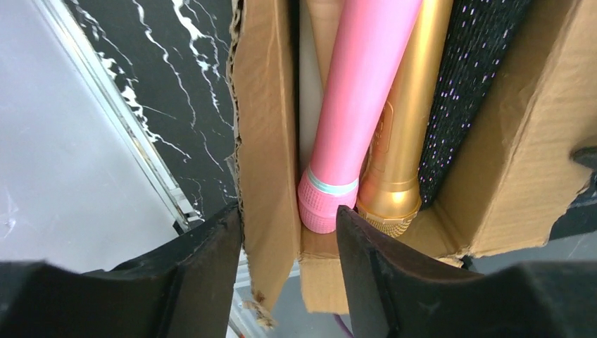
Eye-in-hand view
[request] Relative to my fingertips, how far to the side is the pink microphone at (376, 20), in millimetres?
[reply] Roughly 39 millimetres right for the pink microphone at (376, 20).
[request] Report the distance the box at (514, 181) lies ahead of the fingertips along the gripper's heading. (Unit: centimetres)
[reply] Estimated 3.7 centimetres.
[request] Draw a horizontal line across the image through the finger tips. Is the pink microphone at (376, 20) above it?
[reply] Yes.
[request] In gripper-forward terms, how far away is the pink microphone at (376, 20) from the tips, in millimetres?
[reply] It's 53 millimetres.
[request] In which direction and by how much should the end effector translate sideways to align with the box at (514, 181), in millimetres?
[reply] 144 millimetres right, approximately.
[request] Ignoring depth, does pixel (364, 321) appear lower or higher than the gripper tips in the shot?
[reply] In the shot, pixel (364, 321) appears lower than the gripper tips.
